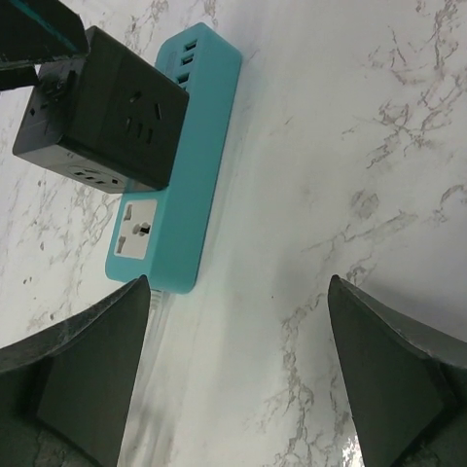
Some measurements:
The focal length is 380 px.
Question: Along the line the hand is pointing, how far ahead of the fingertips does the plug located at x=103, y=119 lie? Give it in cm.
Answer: approx. 7.1 cm

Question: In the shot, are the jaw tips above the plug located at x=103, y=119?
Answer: no

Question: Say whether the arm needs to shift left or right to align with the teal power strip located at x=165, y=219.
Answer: left

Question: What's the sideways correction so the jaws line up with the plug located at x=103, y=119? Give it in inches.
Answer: 2.4 in left

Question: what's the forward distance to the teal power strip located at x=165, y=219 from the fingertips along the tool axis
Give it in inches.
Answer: approx. 2.2 in

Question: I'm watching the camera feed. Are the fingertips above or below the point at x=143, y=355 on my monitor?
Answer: above

